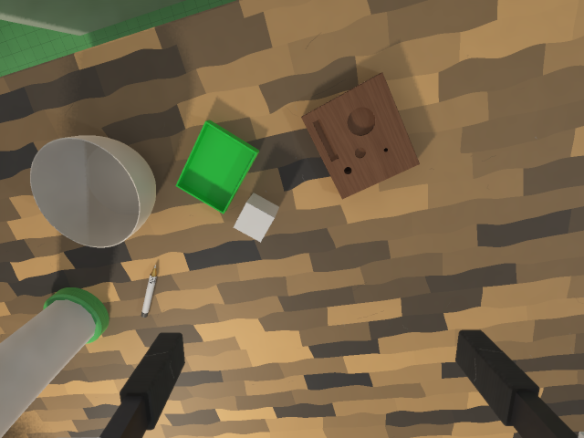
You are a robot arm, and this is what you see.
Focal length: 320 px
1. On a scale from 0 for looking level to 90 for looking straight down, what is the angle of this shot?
67 degrees.
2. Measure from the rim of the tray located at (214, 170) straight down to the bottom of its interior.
0.012 meters.
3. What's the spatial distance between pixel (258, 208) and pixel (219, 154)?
0.079 meters.
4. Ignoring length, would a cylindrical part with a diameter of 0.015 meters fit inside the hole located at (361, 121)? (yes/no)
Yes.
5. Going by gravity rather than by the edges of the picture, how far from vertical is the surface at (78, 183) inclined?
29 degrees.
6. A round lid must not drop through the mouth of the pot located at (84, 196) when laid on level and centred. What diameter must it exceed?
0.118 meters.
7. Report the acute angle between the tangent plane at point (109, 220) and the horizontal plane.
65 degrees.
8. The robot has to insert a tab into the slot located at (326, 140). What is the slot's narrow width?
0.009 meters.
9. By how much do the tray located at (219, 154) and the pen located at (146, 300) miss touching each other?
0.123 meters.
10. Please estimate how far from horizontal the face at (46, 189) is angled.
86 degrees.
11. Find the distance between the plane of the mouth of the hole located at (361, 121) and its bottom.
0.005 meters.
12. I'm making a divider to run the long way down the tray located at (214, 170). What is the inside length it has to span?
0.082 meters.
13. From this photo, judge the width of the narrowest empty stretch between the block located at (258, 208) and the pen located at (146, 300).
0.142 meters.
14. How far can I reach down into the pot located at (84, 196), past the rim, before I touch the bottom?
0.061 meters.
